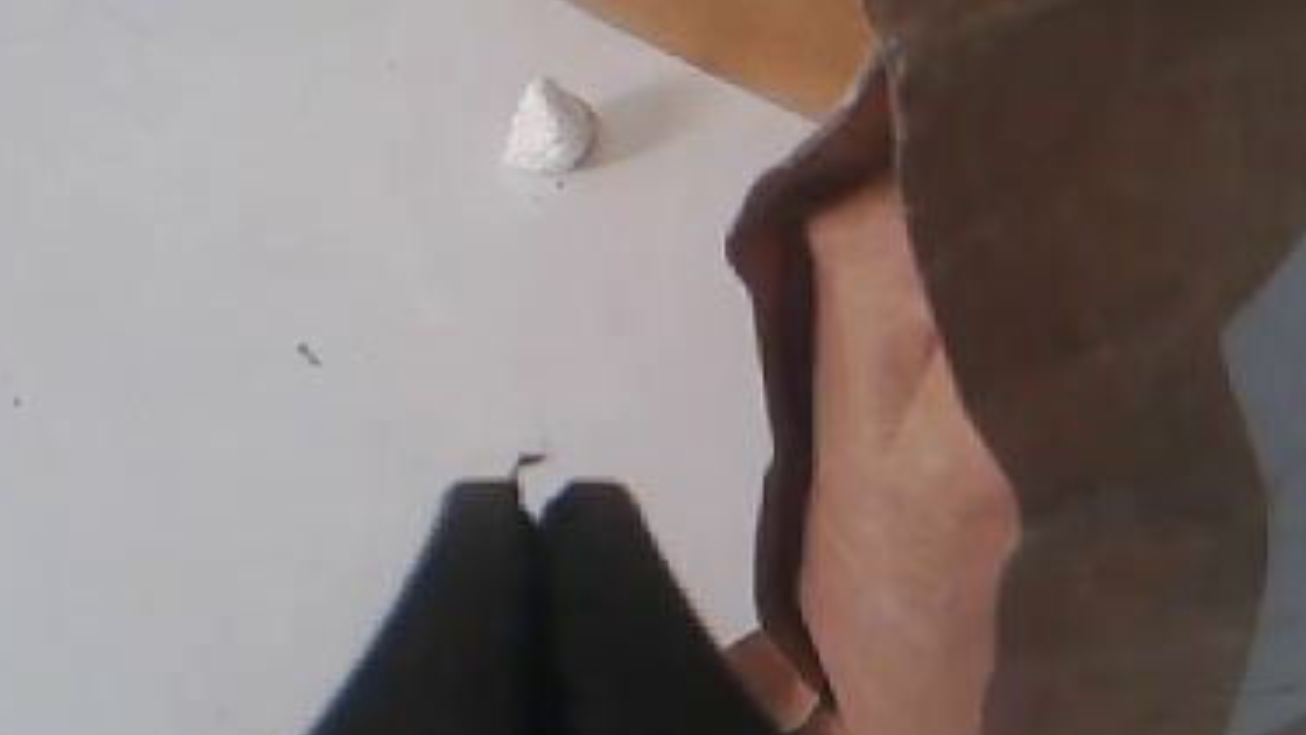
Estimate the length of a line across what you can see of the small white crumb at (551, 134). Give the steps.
Actual size ≈ 1.8 cm
Edge pixels: (538, 174), (566, 91)
Size in pixels = √((566 − 538)² + (174 − 91)²) = 88 px
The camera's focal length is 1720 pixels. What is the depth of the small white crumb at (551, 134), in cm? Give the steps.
Depth = focal length × actual size / size in pixels = 1720 × 1.8 / 88 = 35.2 cm
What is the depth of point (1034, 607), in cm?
16.7
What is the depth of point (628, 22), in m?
0.383
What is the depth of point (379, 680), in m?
0.089
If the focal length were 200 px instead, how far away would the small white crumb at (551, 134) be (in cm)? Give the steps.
Depth = focal length × actual size / size in pixels = 200 × 1.8 / 88 = 4.1 cm
